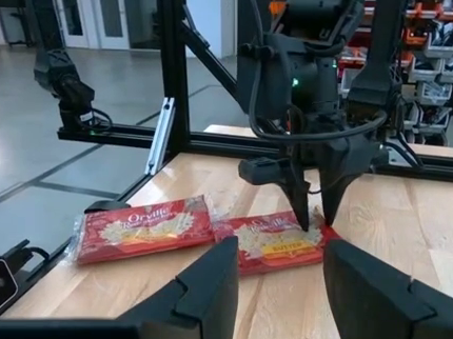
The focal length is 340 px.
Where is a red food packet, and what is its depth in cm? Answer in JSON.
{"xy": [122, 233], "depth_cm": 40.8}
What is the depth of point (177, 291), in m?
0.069
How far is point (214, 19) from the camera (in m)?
5.145
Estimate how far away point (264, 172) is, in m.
0.372
